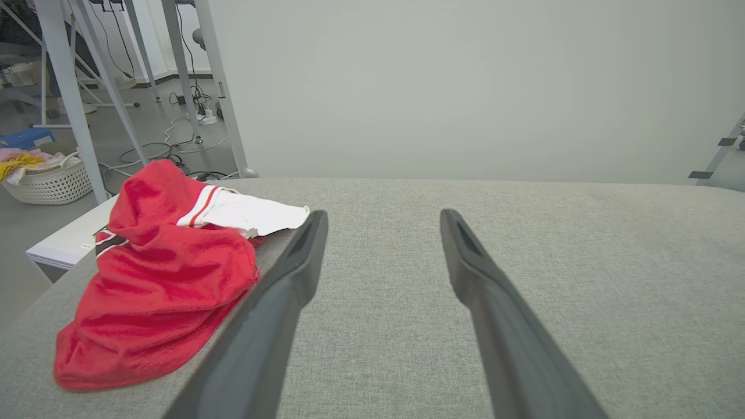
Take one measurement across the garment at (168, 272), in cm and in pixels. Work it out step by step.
Real span ≈ 19.3 cm
Opposite edges: (104, 389), (215, 187)
Apparent span = √((215 − 104)² + (389 − 187)²) = 230 px
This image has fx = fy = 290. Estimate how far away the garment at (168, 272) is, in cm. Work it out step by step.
Distance from the camera = focal length × real span / apparent span = 290 × 19.3 / 230 = 24.3 cm
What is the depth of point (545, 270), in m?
0.29
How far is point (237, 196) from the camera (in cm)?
31.5
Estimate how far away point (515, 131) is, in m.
0.64
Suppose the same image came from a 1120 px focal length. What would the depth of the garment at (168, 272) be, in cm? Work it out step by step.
Distance from the camera = focal length × real span / apparent span = 1120 × 19.3 / 230 = 94.0 cm
